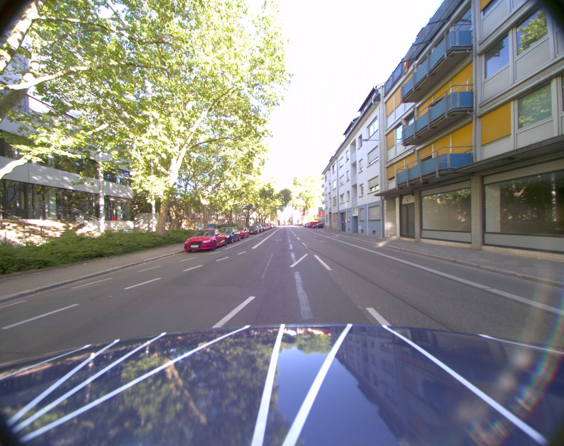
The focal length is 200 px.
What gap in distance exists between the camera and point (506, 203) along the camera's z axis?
12705 mm

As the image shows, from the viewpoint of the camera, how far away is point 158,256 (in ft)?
36.3

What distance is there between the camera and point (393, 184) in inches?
634

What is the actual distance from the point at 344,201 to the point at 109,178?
31.4m

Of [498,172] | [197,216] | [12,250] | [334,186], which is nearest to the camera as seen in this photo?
[12,250]

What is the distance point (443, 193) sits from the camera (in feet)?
35.9

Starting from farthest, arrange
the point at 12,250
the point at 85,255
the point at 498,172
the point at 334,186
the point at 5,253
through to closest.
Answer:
the point at 334,186
the point at 85,255
the point at 498,172
the point at 12,250
the point at 5,253

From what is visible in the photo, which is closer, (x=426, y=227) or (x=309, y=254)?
(x=309, y=254)

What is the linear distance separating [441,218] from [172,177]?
18995 millimetres

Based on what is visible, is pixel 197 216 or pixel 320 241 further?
pixel 197 216

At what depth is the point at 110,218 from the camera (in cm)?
2478

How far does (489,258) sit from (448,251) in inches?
78.9

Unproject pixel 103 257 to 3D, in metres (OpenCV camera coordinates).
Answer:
(-8.62, 1.57, 9.50)

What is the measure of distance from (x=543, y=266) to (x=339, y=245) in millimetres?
9224

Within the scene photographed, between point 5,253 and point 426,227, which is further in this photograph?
point 426,227

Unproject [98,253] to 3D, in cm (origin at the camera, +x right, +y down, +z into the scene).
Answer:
(-869, 132, 932)

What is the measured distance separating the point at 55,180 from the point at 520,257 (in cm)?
3260

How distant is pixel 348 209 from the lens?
2757 cm

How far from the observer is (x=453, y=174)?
9028 millimetres

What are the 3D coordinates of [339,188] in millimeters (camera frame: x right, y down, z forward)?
(9108, -5825, 31763)

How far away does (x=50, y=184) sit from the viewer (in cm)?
1815

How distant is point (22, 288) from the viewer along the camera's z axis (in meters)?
5.70

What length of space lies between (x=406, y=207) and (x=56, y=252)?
19549 millimetres
